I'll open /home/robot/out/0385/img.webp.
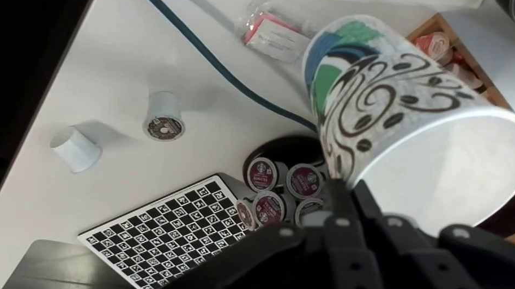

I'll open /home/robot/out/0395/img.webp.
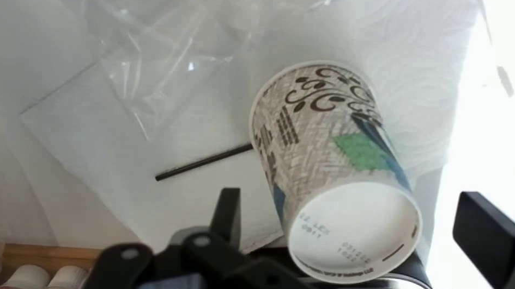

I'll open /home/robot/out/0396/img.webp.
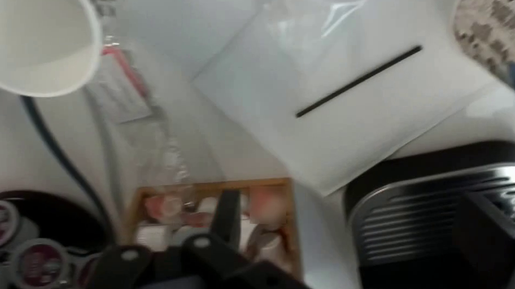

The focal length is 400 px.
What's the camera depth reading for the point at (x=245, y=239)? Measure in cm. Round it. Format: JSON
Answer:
{"value_cm": 38}
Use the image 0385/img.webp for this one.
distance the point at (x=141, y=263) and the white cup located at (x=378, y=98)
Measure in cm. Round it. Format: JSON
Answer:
{"value_cm": 72}
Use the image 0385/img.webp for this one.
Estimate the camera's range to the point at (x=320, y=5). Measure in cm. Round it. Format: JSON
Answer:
{"value_cm": 44}
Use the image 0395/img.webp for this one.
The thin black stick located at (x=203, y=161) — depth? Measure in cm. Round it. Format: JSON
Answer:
{"value_cm": 29}
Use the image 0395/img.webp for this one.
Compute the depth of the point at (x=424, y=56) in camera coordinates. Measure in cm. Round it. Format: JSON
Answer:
{"value_cm": 25}
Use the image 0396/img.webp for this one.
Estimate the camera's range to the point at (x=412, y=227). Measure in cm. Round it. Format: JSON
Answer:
{"value_cm": 40}
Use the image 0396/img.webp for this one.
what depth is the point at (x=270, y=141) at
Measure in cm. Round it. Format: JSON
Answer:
{"value_cm": 39}
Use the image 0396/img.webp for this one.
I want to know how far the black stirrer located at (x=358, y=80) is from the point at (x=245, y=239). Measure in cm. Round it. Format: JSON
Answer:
{"value_cm": 18}
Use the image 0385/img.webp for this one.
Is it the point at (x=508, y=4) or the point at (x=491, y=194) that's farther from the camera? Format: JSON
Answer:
{"value": "point at (x=508, y=4)"}
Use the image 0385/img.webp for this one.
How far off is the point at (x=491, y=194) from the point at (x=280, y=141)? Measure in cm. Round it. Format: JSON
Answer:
{"value_cm": 42}
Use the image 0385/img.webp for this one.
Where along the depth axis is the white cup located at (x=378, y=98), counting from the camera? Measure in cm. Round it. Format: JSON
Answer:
{"value_cm": 16}
